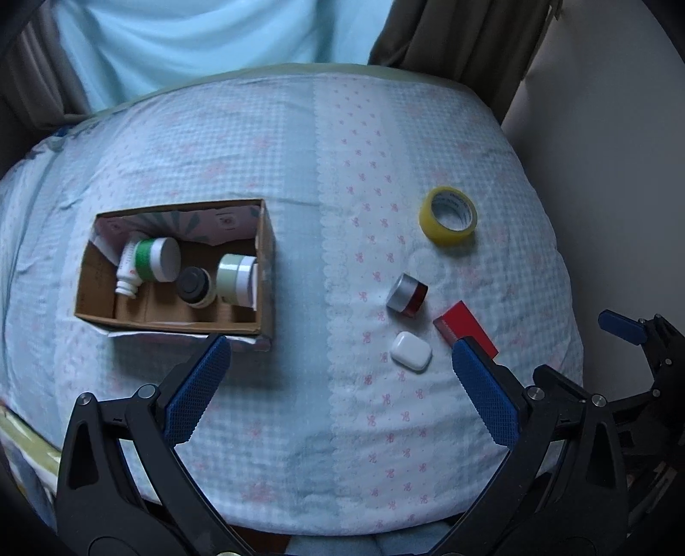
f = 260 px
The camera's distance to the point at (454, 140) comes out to 48.3 cm.
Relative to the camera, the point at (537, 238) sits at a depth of 41.1 cm.
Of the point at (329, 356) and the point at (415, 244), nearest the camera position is the point at (329, 356).
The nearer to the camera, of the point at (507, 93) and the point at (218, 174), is the point at (218, 174).
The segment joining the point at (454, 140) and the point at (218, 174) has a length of 47.4 cm.
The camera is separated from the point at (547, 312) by 35.9 cm.
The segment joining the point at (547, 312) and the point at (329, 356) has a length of 38.4 cm.
